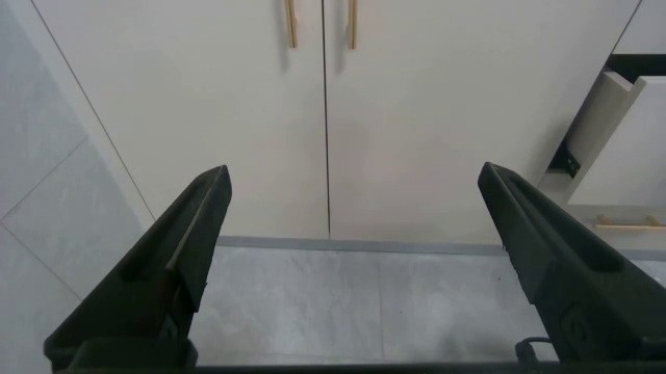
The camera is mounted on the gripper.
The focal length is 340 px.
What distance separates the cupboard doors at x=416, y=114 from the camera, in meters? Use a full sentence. The camera is separated from the cupboard doors at x=416, y=114 by 0.575m.
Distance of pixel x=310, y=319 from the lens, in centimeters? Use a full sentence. The camera sees pixel x=310, y=319 at a depth of 80.3cm.
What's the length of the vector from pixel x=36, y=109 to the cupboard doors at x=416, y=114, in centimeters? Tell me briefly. Straight-line distance, pixel x=36, y=109 to the cupboard doors at x=416, y=114: 61.7cm.
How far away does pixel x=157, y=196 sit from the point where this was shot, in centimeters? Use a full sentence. In camera coordinates, pixel x=157, y=196 has a depth of 74.8cm.
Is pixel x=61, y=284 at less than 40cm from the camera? No
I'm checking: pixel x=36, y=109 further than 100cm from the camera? No
